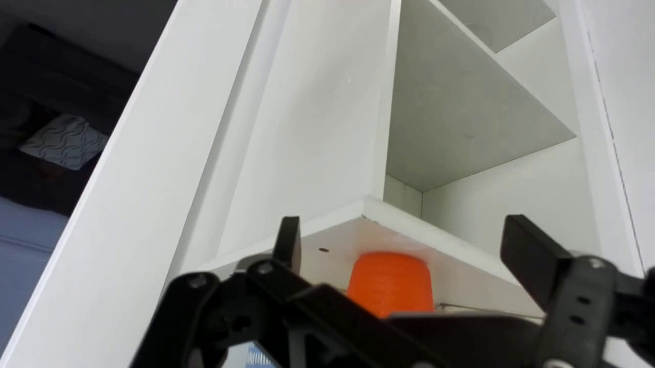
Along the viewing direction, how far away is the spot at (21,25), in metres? roughly 2.182 metres
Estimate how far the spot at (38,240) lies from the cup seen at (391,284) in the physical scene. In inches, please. roughly 123.7 inches
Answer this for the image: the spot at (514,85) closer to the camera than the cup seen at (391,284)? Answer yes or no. no
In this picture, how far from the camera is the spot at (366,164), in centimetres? roughly 26.0 centimetres
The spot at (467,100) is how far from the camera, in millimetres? roughly 490 millimetres
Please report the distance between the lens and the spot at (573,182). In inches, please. roughly 20.1 inches
